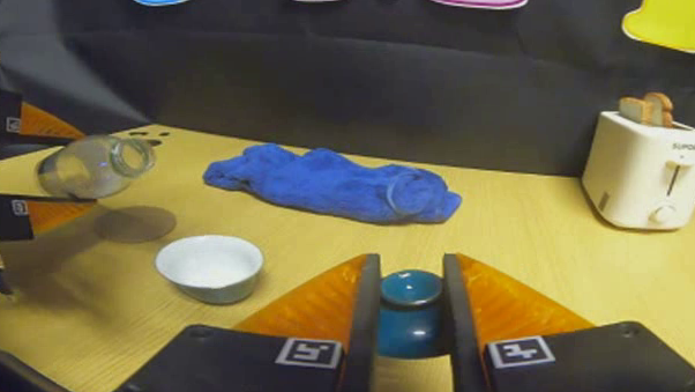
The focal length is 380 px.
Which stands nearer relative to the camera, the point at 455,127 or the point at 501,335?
the point at 501,335

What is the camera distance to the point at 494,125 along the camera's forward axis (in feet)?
1.937

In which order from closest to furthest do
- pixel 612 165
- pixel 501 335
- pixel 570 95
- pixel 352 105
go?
pixel 501 335 < pixel 612 165 < pixel 570 95 < pixel 352 105

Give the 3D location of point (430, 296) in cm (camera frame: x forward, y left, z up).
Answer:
(12.9, -2.8, -4.3)

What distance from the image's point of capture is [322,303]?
115 mm

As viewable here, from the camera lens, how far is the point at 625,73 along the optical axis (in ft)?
1.491

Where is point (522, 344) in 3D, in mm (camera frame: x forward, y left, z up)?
(75, -39, -43)

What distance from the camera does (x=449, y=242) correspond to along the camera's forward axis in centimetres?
42.2

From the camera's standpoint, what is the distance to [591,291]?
0.301 m

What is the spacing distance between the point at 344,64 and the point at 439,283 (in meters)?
0.562

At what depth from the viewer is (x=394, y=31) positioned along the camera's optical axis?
551mm

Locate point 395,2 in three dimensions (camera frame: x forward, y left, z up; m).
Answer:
(0.523, -0.070, 0.357)

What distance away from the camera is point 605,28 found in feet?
1.408

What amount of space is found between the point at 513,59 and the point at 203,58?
1.995ft

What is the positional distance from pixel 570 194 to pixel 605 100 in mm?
198

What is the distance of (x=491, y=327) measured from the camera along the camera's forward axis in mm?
93

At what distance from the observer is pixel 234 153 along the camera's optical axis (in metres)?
0.698

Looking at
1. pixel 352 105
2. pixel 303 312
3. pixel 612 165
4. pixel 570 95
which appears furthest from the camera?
pixel 352 105

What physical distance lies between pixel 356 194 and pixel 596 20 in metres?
0.501

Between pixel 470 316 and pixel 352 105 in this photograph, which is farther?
pixel 352 105

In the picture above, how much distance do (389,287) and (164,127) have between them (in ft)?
2.890

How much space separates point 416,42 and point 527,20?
0.193m

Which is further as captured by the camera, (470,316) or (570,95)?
(570,95)
